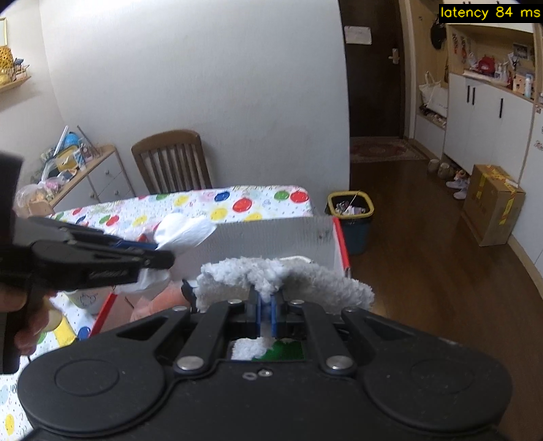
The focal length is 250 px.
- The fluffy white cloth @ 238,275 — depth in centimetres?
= 13.1
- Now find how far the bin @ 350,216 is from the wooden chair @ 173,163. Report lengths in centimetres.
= 98.9
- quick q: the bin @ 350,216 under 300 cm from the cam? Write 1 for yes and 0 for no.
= 1
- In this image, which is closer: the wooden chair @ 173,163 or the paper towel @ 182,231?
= paper towel
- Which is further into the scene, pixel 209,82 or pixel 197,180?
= pixel 197,180
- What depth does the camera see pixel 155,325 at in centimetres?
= 7.7
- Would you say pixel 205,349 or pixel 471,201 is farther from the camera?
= pixel 471,201
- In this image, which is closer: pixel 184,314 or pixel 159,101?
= pixel 184,314
